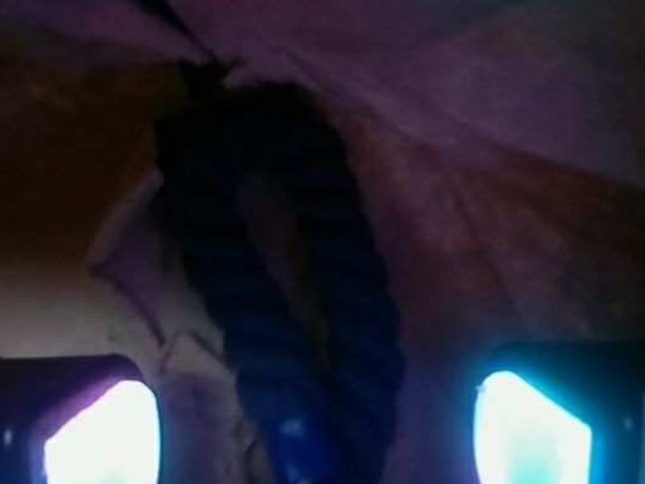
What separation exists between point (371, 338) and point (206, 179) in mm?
53

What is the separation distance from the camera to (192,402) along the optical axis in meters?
0.093

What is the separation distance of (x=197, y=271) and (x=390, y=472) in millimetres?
65

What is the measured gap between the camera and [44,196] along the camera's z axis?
0.101m

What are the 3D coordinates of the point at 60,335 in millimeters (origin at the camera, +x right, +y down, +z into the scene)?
(-63, 23, 92)

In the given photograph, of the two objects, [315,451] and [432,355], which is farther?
[432,355]

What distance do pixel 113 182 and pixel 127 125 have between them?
17 mm

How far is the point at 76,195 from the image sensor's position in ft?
0.337

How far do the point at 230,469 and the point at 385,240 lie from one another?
0.214 feet

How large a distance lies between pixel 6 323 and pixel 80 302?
0.060 ft

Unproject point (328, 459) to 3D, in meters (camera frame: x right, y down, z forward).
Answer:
(0.001, 0.042, 0.076)

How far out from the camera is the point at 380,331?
0.300ft

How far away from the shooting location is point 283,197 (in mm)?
102

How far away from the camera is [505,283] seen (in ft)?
0.334

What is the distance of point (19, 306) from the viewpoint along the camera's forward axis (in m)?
0.092

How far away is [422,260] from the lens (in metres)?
0.104

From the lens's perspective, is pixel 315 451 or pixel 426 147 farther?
pixel 426 147

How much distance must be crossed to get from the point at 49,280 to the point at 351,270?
74 mm

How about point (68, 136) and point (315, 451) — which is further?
point (68, 136)

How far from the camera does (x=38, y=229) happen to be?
98 millimetres

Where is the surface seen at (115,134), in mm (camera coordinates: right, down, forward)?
(-57, -30, 108)
